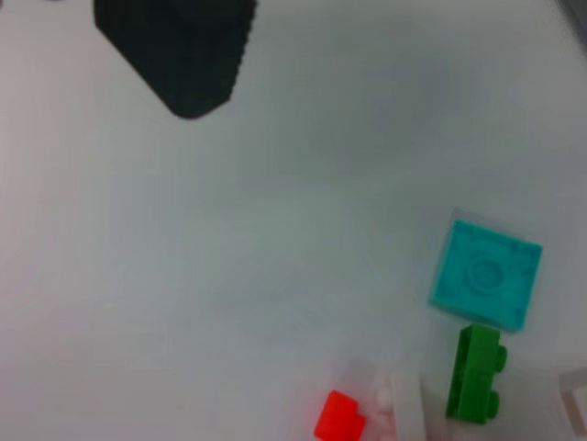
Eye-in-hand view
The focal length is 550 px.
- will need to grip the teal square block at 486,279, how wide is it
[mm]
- 31 millimetres
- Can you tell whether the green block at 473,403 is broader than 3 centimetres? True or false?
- false
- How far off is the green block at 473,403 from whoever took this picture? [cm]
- 17.9 centimetres
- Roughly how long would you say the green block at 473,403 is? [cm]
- 3.0 centimetres
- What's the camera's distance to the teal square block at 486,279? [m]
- 0.197 metres
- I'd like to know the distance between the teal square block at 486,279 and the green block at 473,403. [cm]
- 4.3 centimetres
